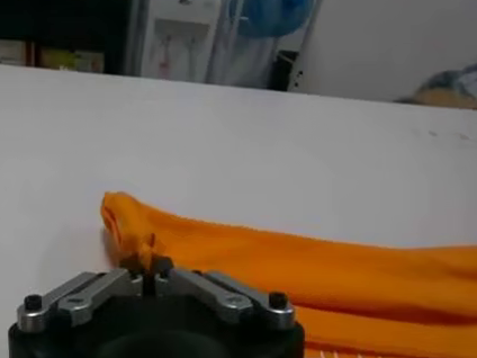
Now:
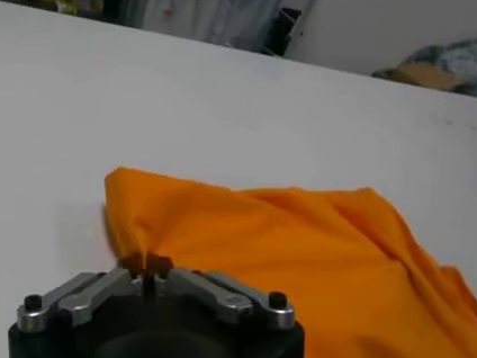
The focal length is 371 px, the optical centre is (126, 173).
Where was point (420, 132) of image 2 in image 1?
[395, 144]
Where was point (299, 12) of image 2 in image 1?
[297, 54]
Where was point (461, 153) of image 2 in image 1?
[443, 162]
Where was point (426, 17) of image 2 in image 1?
[431, 44]
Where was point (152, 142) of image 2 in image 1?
[75, 168]
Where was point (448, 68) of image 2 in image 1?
[466, 91]
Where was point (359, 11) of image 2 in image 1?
[359, 46]
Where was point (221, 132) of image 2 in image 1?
[157, 155]
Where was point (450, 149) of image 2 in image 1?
[429, 158]
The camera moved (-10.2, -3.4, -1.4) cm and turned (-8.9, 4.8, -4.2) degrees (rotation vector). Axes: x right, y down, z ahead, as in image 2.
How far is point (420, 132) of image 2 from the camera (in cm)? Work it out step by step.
Same point in image 1: (395, 144)
Lens distortion: small
Without the rotation = (395, 144) rotated by (8.9, -4.8, 4.2) degrees = (358, 106)
Parallax in x = 358 − 420 = -62 px
Pixels from centre = 358 − 126 = 232 px
Depth = (focal length × move right − pixels from centre × move ahead) / parallax = (371 × (-10.2) − 232 × (-1.4)) / (-62) = (-3784.2 − (-324.8)) / (-62) = -3459.4 / (-62) = 55.8 cm
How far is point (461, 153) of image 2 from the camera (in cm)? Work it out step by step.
Same point in image 1: (443, 162)
Lens distortion: too large to triangulate
Depth by eye ≈ 52.8 cm
